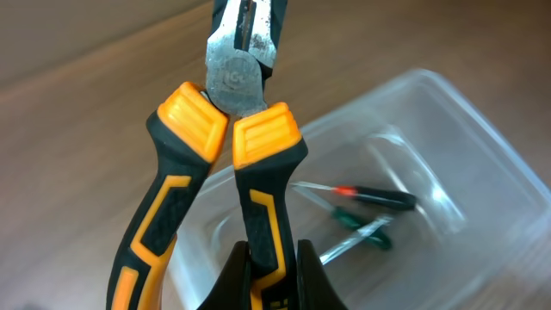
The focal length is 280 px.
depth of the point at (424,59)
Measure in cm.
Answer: 43.2 centimetres
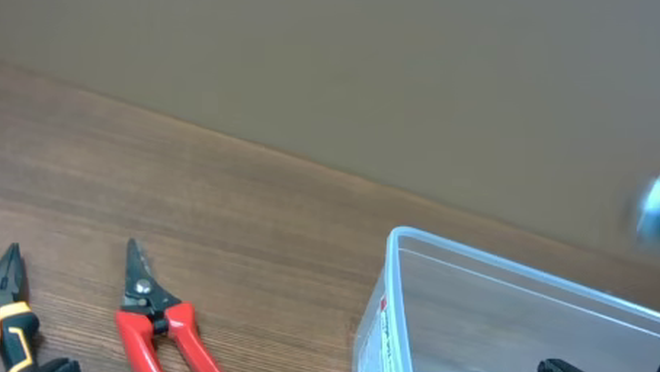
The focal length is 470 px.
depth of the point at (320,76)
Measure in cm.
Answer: 59.1 centimetres
